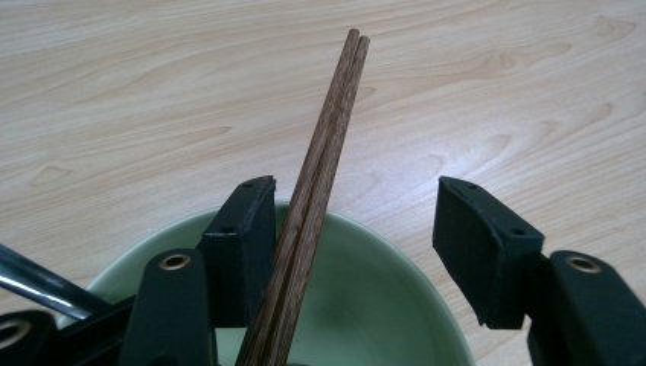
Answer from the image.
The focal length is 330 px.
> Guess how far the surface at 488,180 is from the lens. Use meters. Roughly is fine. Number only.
0.25
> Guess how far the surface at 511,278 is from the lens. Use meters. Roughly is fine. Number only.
0.07
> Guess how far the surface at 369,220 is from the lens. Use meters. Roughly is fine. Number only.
0.23
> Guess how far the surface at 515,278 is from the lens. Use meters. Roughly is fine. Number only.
0.07
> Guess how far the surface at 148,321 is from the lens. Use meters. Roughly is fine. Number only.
0.05
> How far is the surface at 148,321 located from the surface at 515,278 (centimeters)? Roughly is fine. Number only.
7
